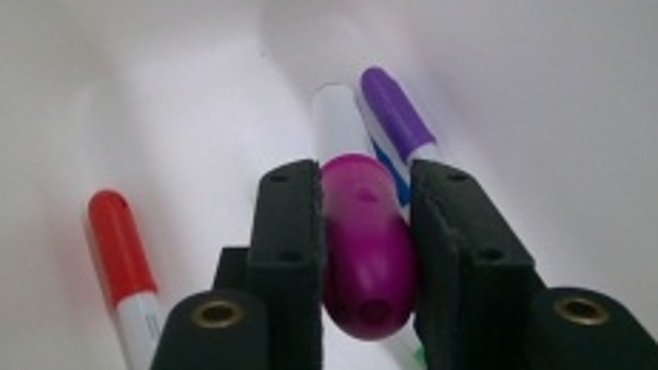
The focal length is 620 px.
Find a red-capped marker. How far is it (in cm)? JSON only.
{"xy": [123, 254], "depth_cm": 23.3}
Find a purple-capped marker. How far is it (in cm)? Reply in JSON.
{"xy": [394, 112], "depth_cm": 26.9}
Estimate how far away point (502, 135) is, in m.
0.244
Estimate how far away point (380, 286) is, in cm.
8.6
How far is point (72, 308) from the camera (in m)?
0.211
